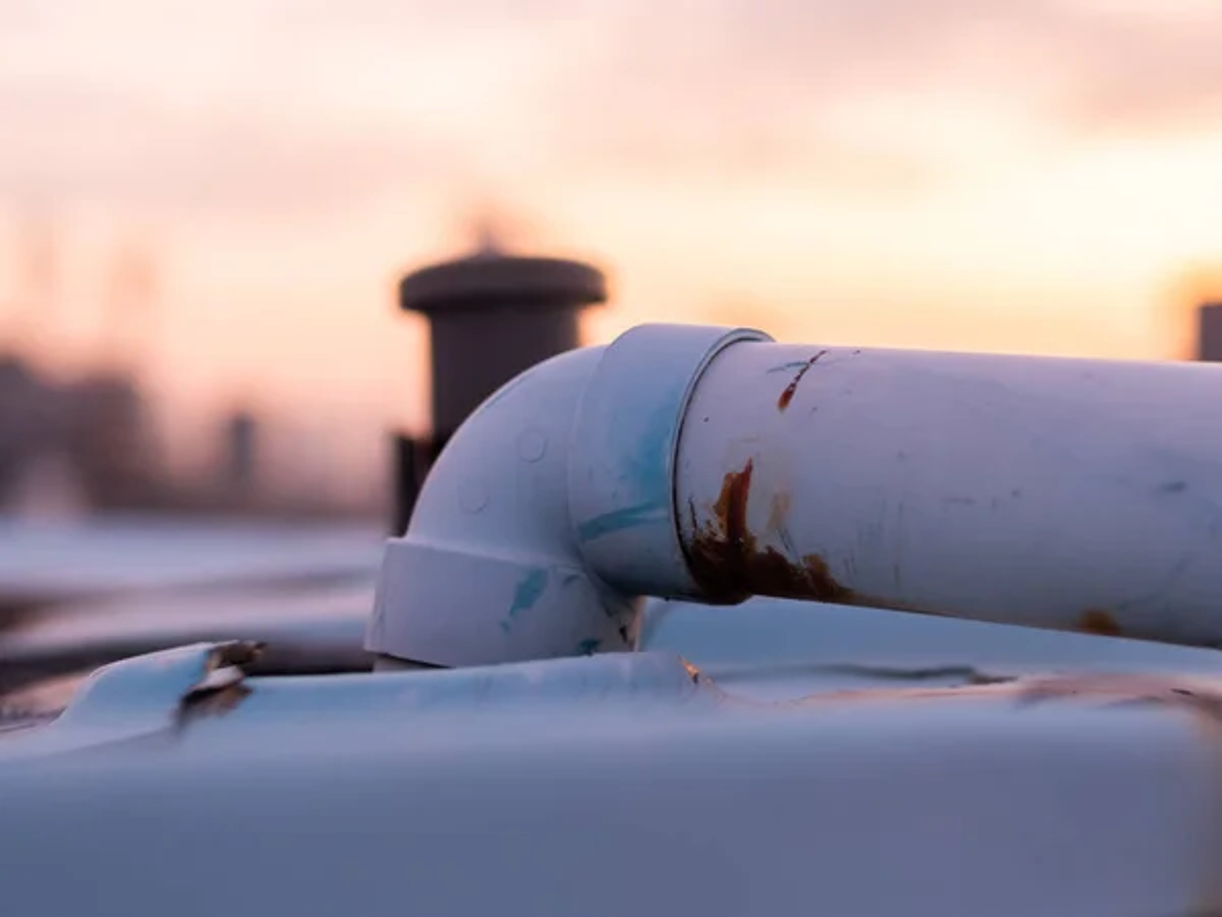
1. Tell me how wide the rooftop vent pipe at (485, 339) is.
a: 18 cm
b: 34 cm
a
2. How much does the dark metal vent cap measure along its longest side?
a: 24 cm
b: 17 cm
a
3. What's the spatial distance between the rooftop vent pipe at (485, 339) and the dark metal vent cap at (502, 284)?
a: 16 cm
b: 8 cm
b
